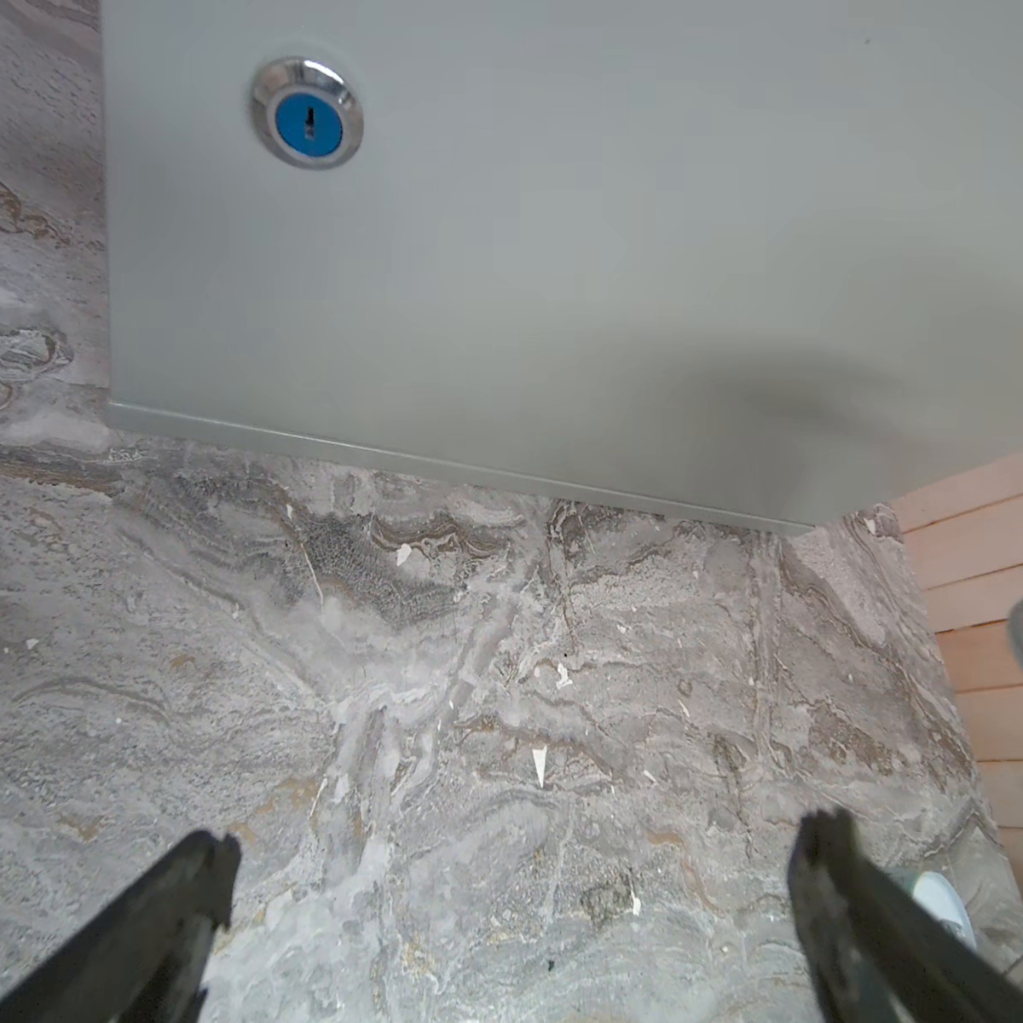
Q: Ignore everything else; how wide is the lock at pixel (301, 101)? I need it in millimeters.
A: 26 mm, roughly.
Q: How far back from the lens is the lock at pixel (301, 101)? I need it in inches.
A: 5.3 in or so.
